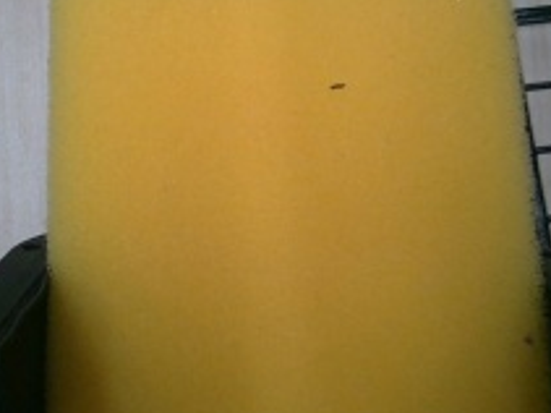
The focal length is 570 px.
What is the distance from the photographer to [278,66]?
0.260 ft

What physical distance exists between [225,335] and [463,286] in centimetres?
3.3

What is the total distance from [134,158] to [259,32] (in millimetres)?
25

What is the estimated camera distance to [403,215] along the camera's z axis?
78 mm

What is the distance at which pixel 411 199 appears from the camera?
3.10 inches

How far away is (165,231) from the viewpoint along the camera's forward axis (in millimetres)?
76

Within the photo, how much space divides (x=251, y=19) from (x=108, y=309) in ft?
0.147

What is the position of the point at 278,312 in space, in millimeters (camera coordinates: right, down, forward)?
(0, 14, 76)

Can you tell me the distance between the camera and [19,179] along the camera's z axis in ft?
0.595

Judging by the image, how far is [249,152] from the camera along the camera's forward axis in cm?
7.8

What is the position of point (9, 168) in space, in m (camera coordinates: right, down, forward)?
(-0.089, -0.013, 0.182)

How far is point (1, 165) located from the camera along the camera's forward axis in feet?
0.597

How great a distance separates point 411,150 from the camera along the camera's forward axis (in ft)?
0.261

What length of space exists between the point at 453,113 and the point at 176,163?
1.51 inches
